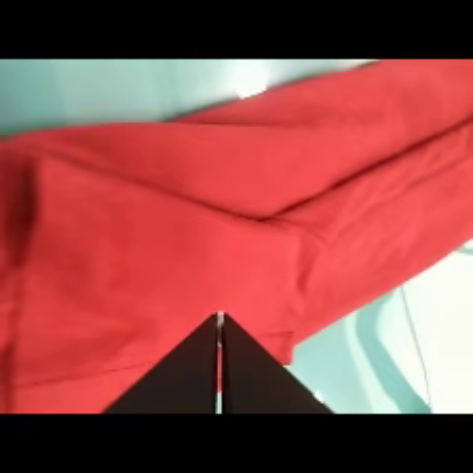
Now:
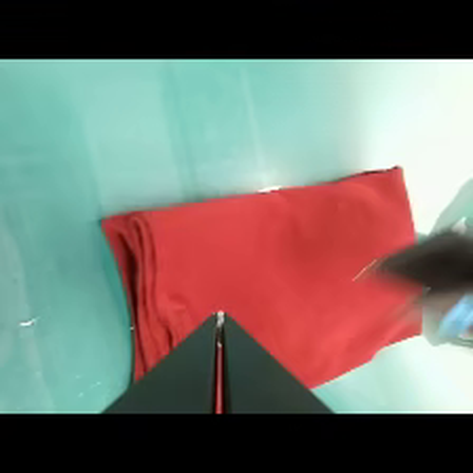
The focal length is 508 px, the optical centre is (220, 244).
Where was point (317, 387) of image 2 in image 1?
hidden
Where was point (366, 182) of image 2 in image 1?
[323, 88]
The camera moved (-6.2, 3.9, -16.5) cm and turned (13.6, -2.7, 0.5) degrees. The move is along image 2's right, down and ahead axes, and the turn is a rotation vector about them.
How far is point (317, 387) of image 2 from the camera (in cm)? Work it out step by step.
In image 1: hidden, so can't triangulate
Depth by eye ≈ 46.9 cm
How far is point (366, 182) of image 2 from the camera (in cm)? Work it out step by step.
In image 1: (323, 88)
Lens distortion: small
Corrected for the turn = (323, 88) rotated by (-13.6, 2.7, -0.5) degrees = (342, 211)
Shift in y = 211 - 182 = 29 px
Pixels from centre = 211 - 244 = -33 px
Depth = (focal length × move down - pixels from centre × move ahead) / shift = (508 × 3.9 - (-33) × (-16.5)) / 29 = (1981.2 - 544.5) / 29 = 1436.7 / 29 = 49.5 cm
